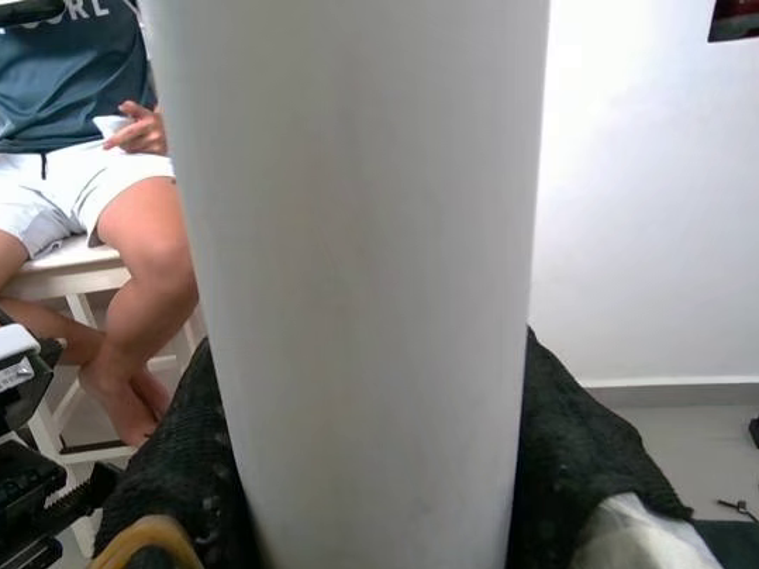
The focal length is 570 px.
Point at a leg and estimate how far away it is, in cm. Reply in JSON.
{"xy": [140, 221], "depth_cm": 84.5}
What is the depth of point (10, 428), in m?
0.242
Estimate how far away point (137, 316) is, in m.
0.861
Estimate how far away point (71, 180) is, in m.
0.906
